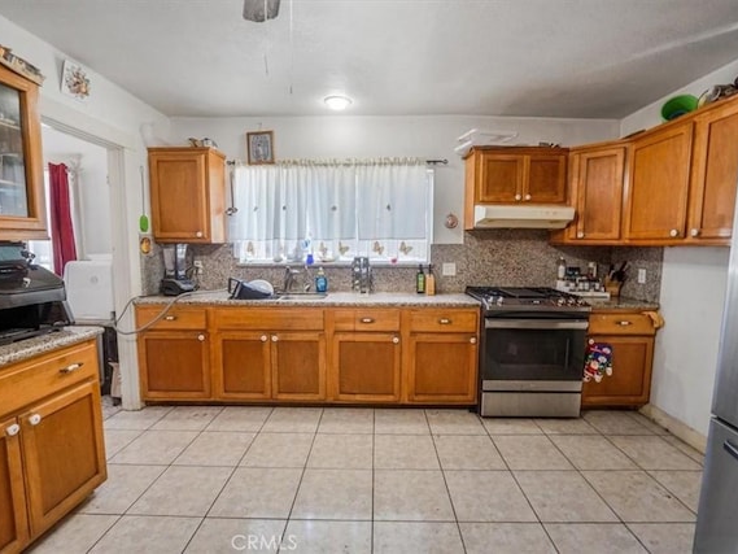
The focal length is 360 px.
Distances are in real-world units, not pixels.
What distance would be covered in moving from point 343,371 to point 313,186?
1657mm

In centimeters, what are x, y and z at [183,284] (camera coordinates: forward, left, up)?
(312, 158, -7)

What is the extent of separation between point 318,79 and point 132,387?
277 cm

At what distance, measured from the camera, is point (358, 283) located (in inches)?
130

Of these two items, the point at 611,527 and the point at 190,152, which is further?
the point at 190,152

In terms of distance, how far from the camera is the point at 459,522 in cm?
175

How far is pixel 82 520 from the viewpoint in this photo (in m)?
1.78

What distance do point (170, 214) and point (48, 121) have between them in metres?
1.01

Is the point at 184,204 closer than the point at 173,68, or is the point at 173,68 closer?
the point at 173,68

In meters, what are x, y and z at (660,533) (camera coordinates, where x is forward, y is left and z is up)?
(1.67, -1.38, -1.21)

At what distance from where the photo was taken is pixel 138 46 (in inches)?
84.5

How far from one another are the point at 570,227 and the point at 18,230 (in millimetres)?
3561

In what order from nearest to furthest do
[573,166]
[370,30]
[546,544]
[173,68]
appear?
[546,544] → [370,30] → [173,68] → [573,166]

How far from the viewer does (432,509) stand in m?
1.84

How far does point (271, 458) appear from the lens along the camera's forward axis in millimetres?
2273

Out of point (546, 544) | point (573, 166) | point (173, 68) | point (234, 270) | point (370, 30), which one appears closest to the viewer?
point (546, 544)

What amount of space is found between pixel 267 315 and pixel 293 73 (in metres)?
1.75

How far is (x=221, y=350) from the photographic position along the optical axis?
2.90 metres

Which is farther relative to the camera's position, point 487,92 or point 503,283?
point 503,283

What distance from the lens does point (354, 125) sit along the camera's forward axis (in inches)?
129

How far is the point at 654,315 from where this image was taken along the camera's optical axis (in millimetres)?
2698

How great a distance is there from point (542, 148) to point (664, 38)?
1012 mm

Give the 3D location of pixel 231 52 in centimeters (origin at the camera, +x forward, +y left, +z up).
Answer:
(219, 83, 135)
